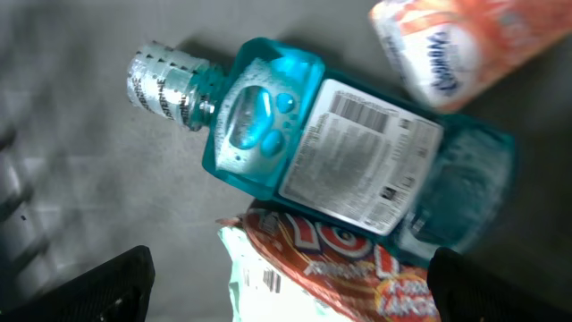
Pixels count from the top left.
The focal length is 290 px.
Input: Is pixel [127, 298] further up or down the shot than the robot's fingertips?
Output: Down
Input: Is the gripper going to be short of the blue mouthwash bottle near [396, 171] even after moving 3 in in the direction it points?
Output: Nope
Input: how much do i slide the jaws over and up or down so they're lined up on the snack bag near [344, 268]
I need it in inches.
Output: 1.0 in right, 1.2 in down
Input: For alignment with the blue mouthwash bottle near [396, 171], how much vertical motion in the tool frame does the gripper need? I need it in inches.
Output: 0.5 in up
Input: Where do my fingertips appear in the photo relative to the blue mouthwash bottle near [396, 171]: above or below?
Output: Below
